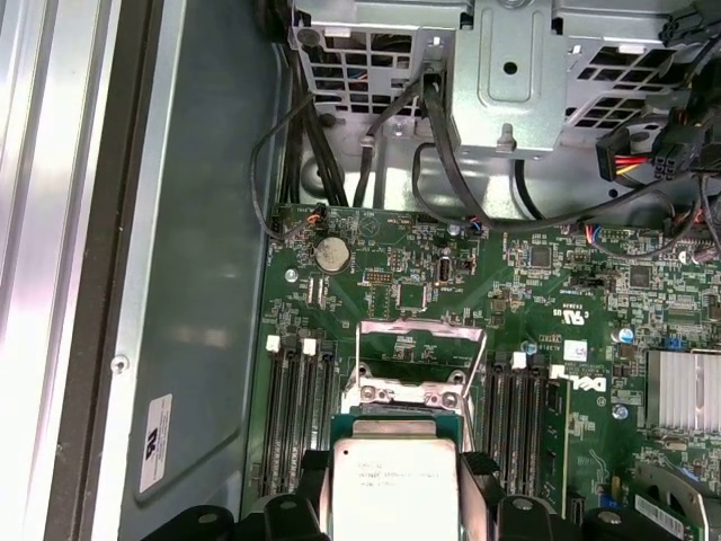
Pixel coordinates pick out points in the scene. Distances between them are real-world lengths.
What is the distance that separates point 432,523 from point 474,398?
0.400 ft

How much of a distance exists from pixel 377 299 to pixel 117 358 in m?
0.165

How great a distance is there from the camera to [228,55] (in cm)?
18.9

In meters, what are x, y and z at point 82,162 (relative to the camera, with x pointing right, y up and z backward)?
(-0.194, 0.079, -0.308)

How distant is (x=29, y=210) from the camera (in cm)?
30.5

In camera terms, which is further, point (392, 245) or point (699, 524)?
point (392, 245)

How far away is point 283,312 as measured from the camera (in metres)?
0.265

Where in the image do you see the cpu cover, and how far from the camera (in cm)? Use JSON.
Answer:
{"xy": [423, 327], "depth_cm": 26.1}

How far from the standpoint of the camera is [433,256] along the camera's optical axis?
0.265 meters

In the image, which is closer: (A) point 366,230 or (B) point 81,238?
(A) point 366,230

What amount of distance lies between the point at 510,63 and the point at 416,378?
0.168m

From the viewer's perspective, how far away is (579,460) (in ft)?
0.819

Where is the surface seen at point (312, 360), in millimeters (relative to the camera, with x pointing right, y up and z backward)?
(-27, -48, -256)

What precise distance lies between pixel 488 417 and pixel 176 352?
6.80 inches

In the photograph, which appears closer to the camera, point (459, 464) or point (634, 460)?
point (459, 464)

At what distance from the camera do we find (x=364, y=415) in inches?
5.97

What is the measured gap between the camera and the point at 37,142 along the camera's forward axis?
1.017 ft

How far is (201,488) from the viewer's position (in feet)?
0.651
